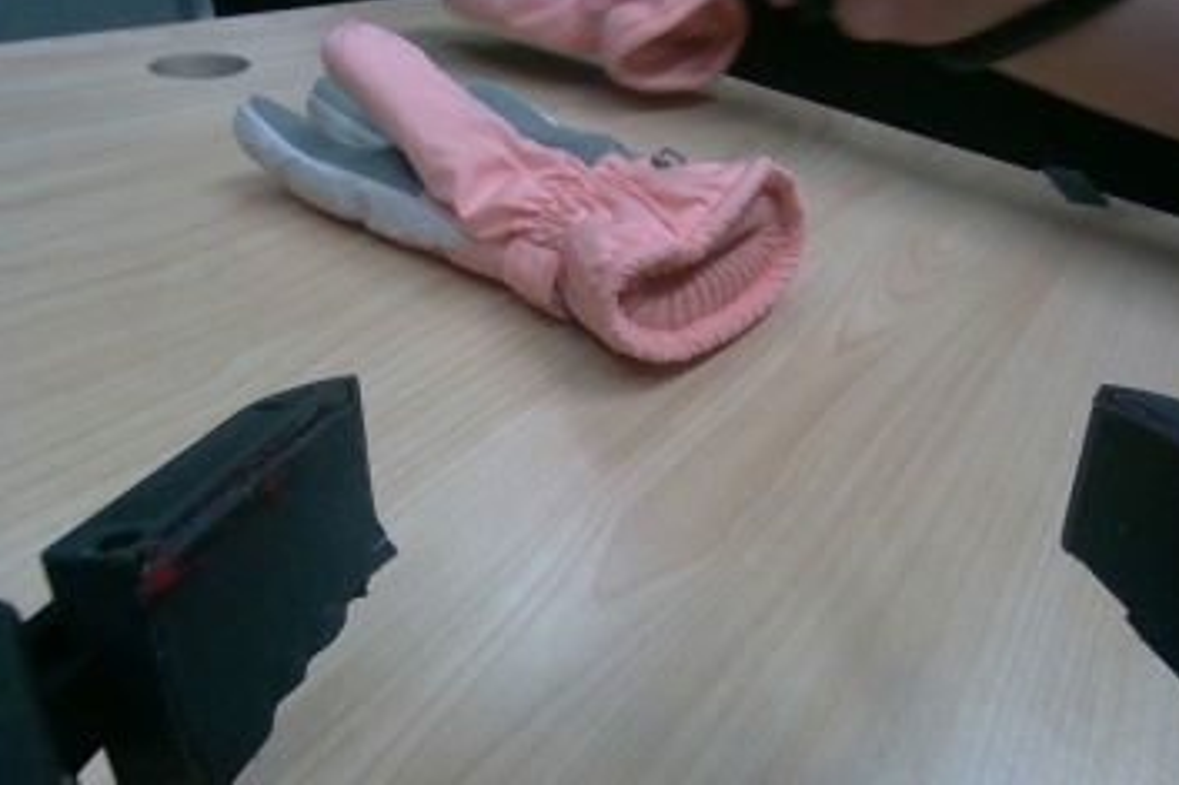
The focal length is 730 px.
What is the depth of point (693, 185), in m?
0.226
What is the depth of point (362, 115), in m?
0.290
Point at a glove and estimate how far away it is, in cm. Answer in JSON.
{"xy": [642, 248], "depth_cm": 20.0}
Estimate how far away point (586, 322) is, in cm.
21.5
